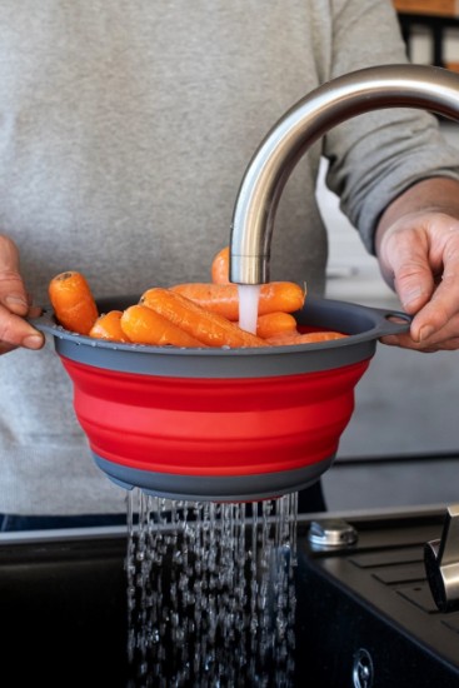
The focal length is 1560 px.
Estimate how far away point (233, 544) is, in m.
1.323
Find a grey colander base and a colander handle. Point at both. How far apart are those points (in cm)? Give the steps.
Grey colander base: pixel (213, 483), depth: about 108.8 cm
Colander handle: pixel (389, 323), depth: about 112.2 cm
Difference across the image: about 16.9 cm
Depth difference = 112.2 - 108.8 = 3.4 cm
Distance = sqrt(difference across the image^2 + depth difference^2) = sqrt(16.9^2 + 3.4^2) = 17.2 cm
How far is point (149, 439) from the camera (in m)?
1.081
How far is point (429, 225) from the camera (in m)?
1.304
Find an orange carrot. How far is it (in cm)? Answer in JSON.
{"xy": [230, 297], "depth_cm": 122.9}
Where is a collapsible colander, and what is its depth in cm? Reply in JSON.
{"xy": [221, 405], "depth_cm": 106.0}
